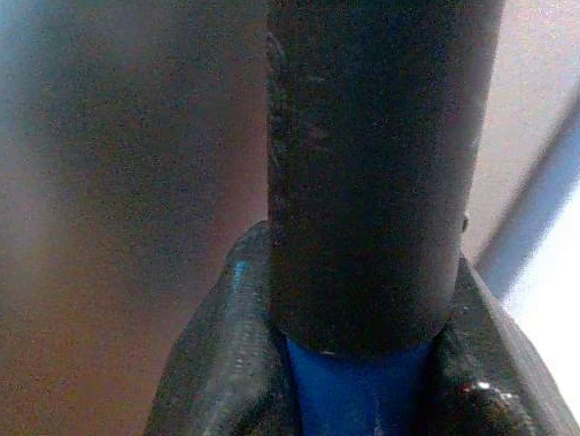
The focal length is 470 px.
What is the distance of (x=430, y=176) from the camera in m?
0.053

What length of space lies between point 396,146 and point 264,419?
1.42 inches

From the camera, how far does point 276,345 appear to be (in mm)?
61

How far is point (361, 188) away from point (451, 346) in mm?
26

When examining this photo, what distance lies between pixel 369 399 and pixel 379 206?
26 mm

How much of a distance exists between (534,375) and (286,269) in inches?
1.36

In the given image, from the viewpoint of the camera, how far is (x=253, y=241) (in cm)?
7.4

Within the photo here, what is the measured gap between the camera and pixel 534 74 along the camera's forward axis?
30.5 centimetres

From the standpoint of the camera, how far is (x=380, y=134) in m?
0.051

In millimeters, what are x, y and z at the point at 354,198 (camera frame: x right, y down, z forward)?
(7, -2, 53)

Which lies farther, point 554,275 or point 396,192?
point 554,275

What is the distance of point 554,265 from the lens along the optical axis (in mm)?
436

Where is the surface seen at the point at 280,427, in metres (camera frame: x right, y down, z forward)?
(-0.001, 0.027, 0.060)

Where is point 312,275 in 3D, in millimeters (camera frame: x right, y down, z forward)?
(3, 7, 56)

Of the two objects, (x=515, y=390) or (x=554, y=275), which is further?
(x=554, y=275)

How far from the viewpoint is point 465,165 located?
56 mm

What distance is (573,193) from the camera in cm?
43.1

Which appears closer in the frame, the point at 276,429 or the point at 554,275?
the point at 276,429

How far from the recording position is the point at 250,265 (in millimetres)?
69

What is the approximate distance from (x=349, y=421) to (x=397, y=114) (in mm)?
40
